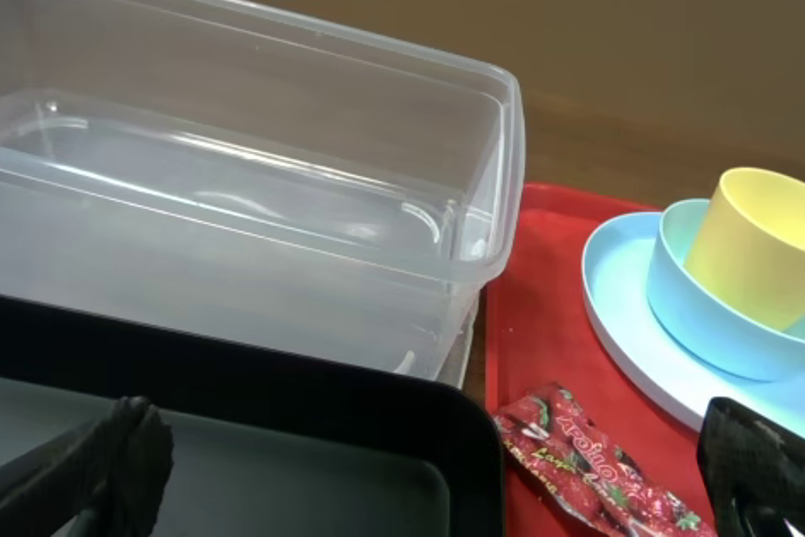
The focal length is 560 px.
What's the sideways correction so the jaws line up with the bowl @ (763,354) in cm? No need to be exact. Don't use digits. right: seventeen centimetres
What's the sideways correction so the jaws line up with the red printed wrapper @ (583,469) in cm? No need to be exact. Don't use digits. right: six centimetres
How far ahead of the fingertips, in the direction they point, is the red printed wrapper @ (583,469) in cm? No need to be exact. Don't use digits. ten centimetres
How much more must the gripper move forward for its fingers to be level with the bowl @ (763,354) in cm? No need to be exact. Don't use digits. sixteen centimetres
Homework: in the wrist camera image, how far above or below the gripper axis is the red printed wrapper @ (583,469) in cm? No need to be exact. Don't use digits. down: thirteen centimetres
